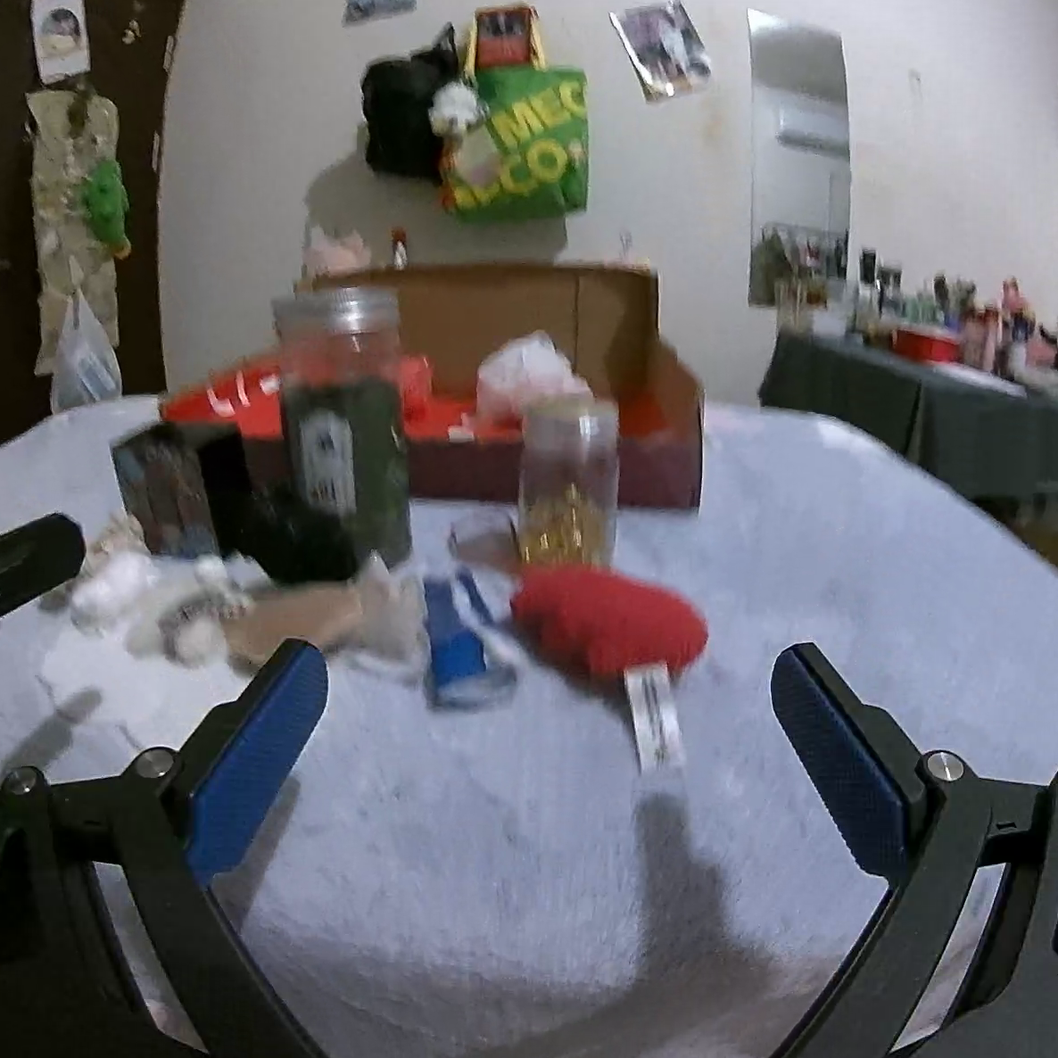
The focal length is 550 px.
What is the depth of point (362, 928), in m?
0.091
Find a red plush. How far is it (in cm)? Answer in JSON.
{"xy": [602, 620], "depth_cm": 17.4}
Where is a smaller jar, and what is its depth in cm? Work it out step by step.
Pixel: (573, 434)
Opposite edges: (520, 480), (618, 482)
Apparent span = √((618 - 520)² + (482 - 480)²) = 98 px
Real span ≈ 4.1 cm
Distance = focal length · real span / apparent span = 550 · 4.1 / 98 = 23.0 cm
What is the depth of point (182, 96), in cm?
110.5
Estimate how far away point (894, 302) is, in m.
1.092
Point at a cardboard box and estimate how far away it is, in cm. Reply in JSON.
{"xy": [463, 309], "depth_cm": 52.3}
